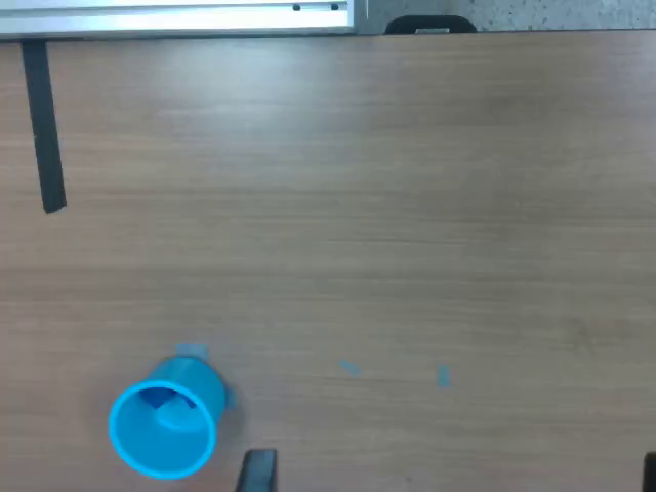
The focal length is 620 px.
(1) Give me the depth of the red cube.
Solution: not in this picture
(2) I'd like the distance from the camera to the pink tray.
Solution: not in view
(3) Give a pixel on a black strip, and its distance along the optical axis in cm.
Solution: [44, 128], 58.7cm
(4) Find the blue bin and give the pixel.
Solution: [164, 426]
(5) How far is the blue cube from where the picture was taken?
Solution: no blue cube in view
